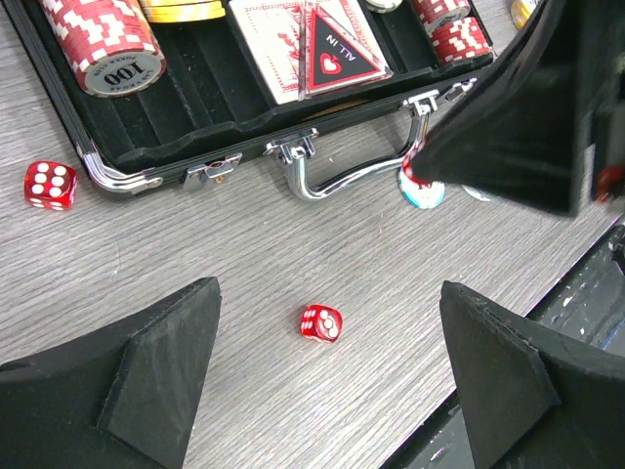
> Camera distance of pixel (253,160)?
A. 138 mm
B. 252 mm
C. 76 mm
B. 252 mm
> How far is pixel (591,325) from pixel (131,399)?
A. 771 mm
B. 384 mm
B. 384 mm
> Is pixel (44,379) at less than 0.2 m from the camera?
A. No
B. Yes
B. Yes
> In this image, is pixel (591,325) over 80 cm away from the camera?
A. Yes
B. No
B. No
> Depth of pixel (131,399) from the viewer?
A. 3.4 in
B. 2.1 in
A. 3.4 in
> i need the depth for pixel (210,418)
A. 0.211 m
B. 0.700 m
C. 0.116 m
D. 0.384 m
A. 0.211 m
